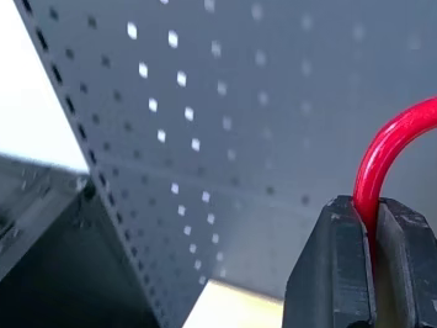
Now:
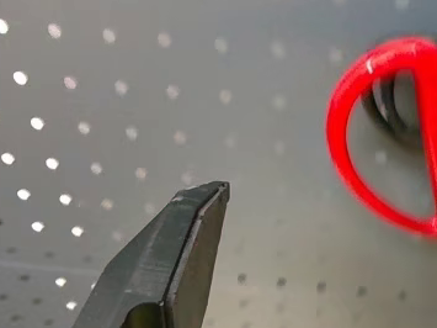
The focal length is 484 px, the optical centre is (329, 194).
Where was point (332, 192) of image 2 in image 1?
out of view
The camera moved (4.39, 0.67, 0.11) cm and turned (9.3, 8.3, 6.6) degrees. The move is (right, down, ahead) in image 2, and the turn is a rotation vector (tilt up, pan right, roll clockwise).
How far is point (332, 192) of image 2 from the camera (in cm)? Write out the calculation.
Match in image 1: out of view, so can't triangulate
Estimated depth ≈ 23.4 cm
